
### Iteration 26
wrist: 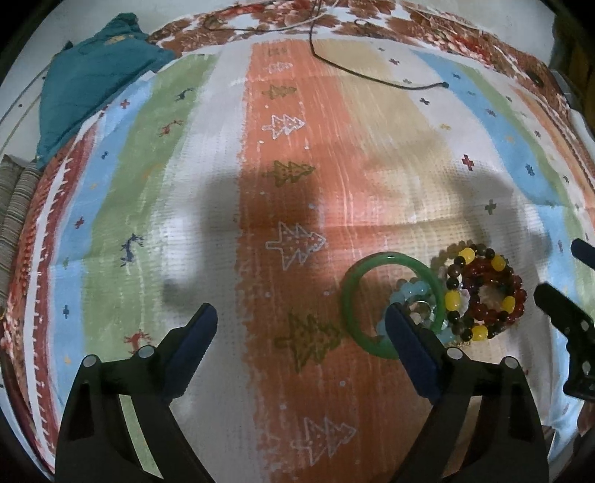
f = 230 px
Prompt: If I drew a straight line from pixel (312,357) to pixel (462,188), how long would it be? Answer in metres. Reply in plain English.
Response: Pixel (312,357) and pixel (462,188) sit about 0.196 metres from each other.

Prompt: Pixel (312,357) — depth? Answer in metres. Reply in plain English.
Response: Pixel (312,357) sits 0.131 metres from the camera.

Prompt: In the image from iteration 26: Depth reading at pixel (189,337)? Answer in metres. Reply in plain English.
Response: From where the picture was taken, pixel (189,337) is about 0.079 metres away.


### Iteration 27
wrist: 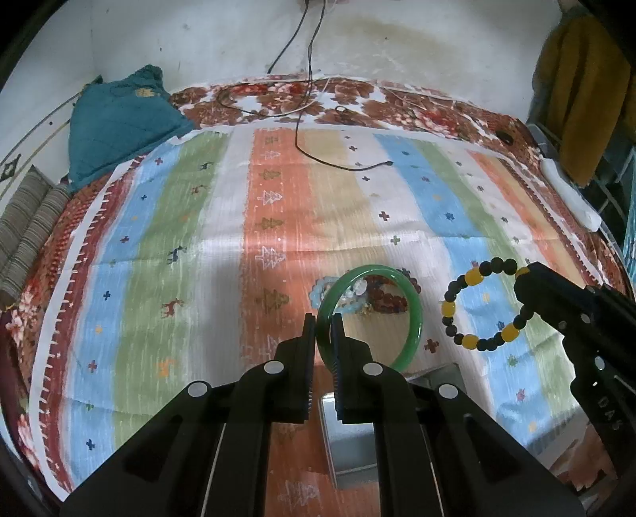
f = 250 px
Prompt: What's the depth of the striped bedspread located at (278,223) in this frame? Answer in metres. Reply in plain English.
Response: The distance between the lens and the striped bedspread located at (278,223) is 0.369 metres.

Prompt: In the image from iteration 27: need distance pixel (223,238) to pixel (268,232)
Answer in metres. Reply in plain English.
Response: The distance of pixel (223,238) from pixel (268,232) is about 0.067 metres.

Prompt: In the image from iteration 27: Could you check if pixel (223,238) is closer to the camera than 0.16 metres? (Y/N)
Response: N

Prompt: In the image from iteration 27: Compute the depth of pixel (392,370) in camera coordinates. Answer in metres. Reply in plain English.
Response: Looking through the camera, pixel (392,370) is about 0.074 metres away.

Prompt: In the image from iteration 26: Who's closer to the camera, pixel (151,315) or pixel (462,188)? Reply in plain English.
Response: Comparing pixel (151,315) with pixel (462,188), the nearer to the camera is pixel (151,315).

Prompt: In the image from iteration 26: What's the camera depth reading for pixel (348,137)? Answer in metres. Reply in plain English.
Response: The depth of pixel (348,137) is 0.197 metres.

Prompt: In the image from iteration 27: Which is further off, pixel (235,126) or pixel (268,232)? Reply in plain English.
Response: Between pixel (235,126) and pixel (268,232), the object deeper in the scene is pixel (235,126).

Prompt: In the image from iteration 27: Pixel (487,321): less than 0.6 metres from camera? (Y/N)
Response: Y

